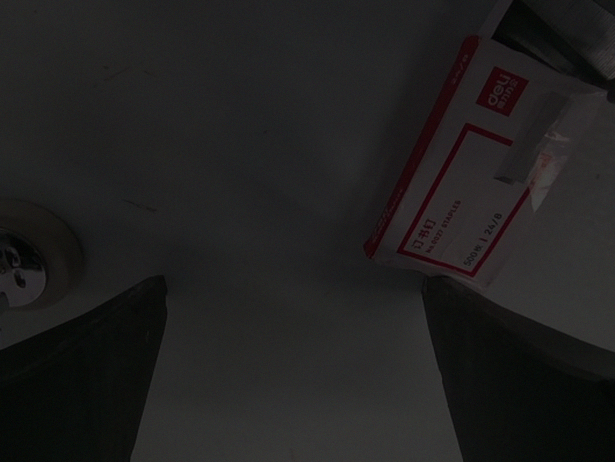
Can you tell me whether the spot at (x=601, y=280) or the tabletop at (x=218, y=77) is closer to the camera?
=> Weighing the spot at (x=601, y=280) against the tabletop at (x=218, y=77) for camera distance, the nearer is the tabletop at (x=218, y=77).
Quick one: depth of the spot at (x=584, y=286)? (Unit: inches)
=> The spot at (x=584, y=286) has a depth from the camera of 6 in.
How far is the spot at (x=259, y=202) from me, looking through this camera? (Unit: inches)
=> From where the picture was taken, the spot at (x=259, y=202) is about 5 in away.
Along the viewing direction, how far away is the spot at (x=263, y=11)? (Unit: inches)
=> The spot at (x=263, y=11) appears at a camera distance of 4 in.
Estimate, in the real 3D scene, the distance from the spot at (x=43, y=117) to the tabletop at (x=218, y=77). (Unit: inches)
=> distance from the spot at (x=43, y=117) to the tabletop at (x=218, y=77) is roughly 2 in
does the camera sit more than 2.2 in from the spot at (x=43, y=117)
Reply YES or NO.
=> YES
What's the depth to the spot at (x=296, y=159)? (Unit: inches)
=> The camera is separated from the spot at (x=296, y=159) by 5 in.
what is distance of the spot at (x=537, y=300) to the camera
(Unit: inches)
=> From the viewpoint of this photo, the spot at (x=537, y=300) is 6 in away.
